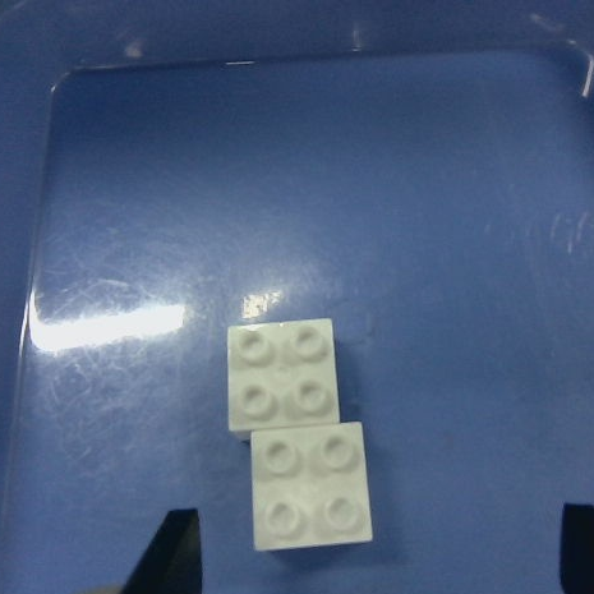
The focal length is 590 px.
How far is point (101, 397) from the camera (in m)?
0.19
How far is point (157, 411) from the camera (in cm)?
19.0
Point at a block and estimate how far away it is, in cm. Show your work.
Position in the image: (309, 475)
Edges: (303, 429), (314, 546)
Size in pixels = √((314 - 303)² + (546 - 429)²) = 118 px
True size ≈ 3.1 cm
Depth = focal length · true size / size in pixels = 590 · 3.1 / 118 = 15.5 cm
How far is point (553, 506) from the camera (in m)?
0.18
